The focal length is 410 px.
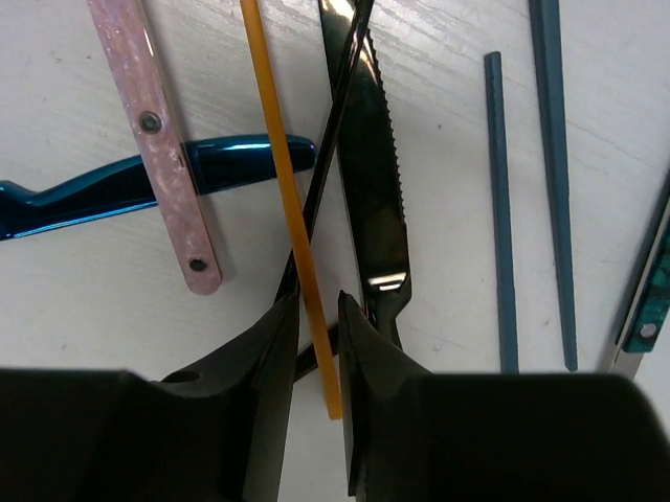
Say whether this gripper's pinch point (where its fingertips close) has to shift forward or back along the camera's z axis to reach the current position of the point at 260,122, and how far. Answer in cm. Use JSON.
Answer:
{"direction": "back", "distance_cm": 1.9}

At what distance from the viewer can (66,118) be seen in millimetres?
126

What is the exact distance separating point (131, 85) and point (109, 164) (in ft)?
0.104

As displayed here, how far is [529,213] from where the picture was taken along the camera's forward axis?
0.151 m

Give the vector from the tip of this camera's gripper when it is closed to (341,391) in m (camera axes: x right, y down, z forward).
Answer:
(0.009, 0.034, 0.004)

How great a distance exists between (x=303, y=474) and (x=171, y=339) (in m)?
0.100

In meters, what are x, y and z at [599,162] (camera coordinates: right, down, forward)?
(0.094, -0.034, 0.144)

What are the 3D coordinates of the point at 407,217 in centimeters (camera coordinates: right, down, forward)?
(2.6, -1.4, 14.8)

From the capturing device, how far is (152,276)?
0.499 feet

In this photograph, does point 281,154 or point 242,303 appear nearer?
point 281,154

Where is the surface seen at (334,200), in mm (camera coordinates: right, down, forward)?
(0, -20, 143)

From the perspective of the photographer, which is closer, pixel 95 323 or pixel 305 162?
pixel 305 162

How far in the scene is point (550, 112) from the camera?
0.437 ft

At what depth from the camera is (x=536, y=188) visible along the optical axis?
0.481 feet

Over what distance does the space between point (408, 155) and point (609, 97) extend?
6.9cm

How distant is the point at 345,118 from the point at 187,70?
5.0 centimetres

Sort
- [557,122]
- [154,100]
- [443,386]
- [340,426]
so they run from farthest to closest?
1. [340,426]
2. [557,122]
3. [154,100]
4. [443,386]

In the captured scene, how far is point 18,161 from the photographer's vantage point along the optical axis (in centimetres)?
13.1

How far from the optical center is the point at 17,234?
13.9cm

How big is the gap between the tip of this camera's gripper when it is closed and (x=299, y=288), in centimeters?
1.1

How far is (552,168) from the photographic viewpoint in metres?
0.142

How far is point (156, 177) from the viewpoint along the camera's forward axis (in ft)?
0.401

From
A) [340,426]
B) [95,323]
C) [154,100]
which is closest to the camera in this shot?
[154,100]

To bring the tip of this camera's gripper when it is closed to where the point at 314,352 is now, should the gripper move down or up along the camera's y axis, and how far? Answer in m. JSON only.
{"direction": "down", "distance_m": 0.023}

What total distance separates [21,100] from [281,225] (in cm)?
8.7

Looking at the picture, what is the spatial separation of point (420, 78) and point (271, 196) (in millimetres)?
61

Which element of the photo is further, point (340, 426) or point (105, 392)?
point (340, 426)
